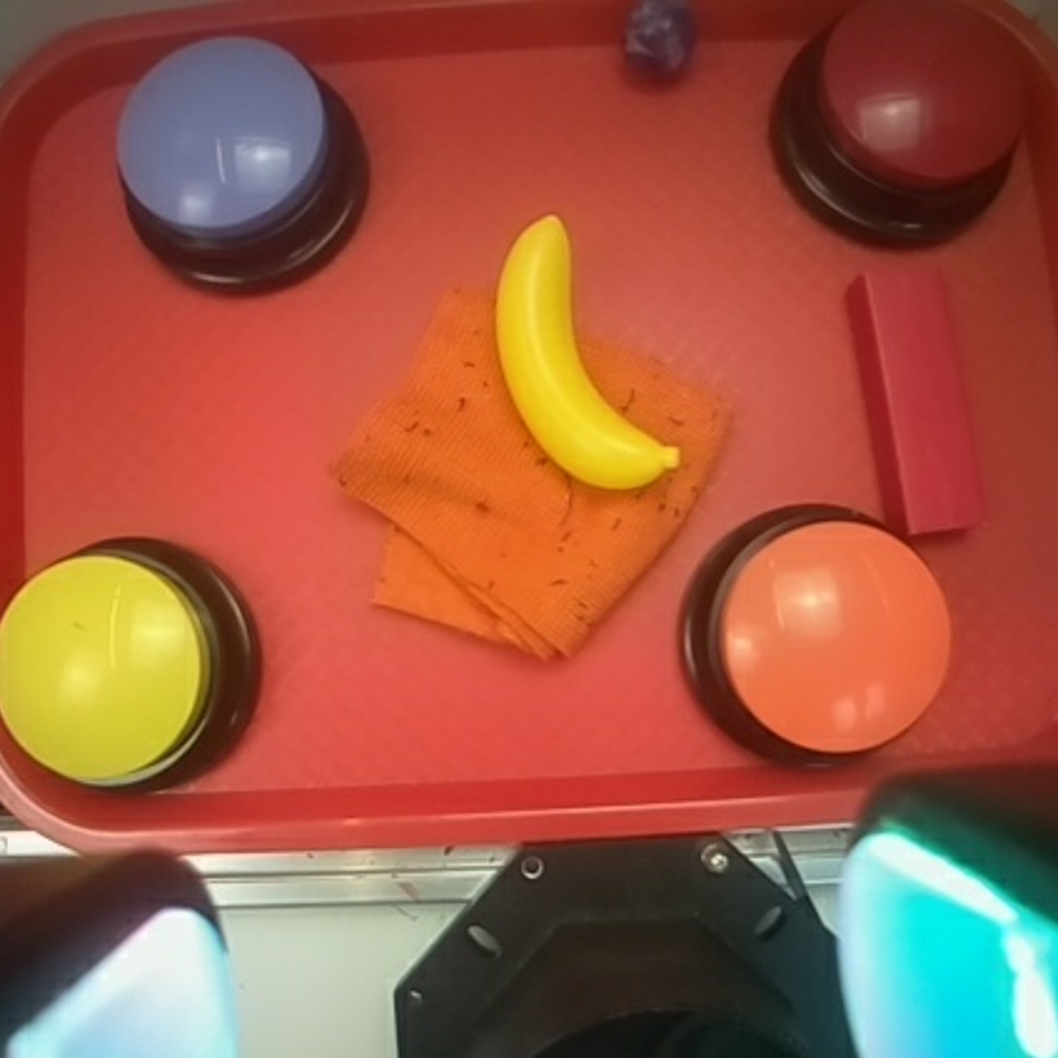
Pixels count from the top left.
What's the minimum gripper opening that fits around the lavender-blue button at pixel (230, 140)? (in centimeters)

About 8.3 cm, judging by the image.

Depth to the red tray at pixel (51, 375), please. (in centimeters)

28.8 cm from the camera.

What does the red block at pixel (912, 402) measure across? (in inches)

Around 1.3 in across.

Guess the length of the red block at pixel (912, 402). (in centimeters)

Somewhere around 8.9 cm.

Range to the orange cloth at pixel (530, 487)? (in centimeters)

About 26.5 cm.

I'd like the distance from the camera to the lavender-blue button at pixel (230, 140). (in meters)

Close to 0.259 m.

